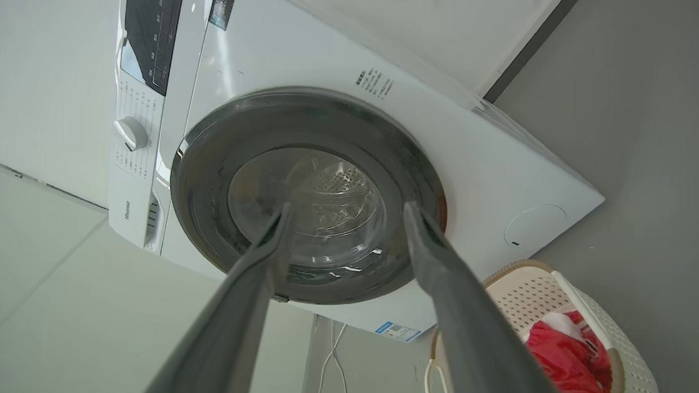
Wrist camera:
### camera distance: the surface at (497, 131) less than the surface at (311, 167)?
yes

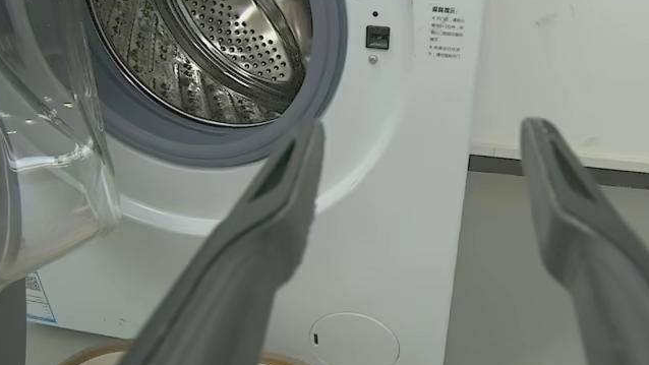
### camera distance: the surface at (635, 302) less than the surface at (609, 59)?
yes

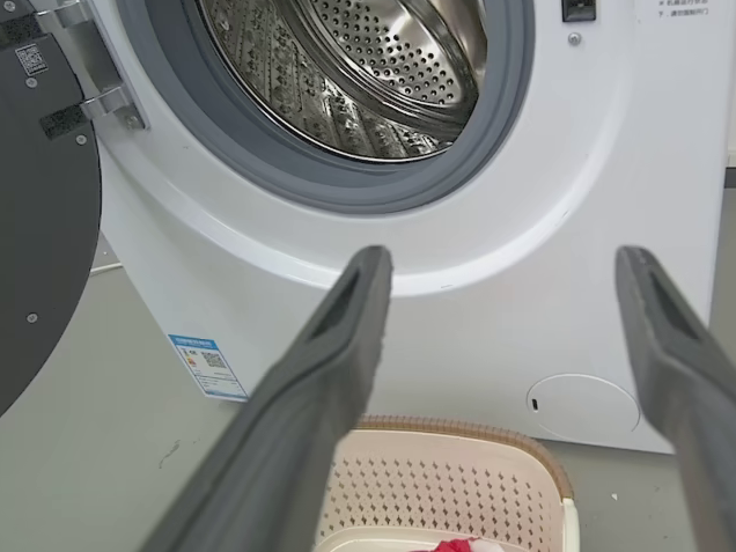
### camera distance: the surface at (557, 17) less than the surface at (34, 144)?
yes

